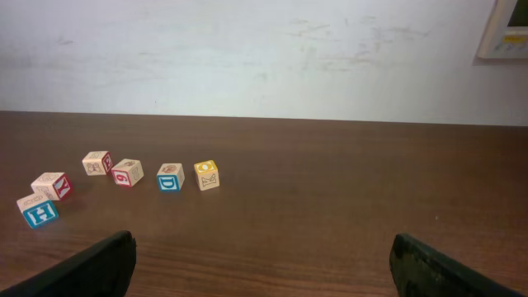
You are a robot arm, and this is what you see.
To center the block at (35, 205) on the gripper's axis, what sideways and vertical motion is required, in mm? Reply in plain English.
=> The alignment correction needed for the block at (35, 205) in the gripper's frame is 284 millimetres left and 133 millimetres down.
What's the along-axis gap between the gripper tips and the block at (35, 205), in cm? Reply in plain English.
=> Along the tool axis, the block at (35, 205) sits beyond the tool tip by 19.8 centimetres.
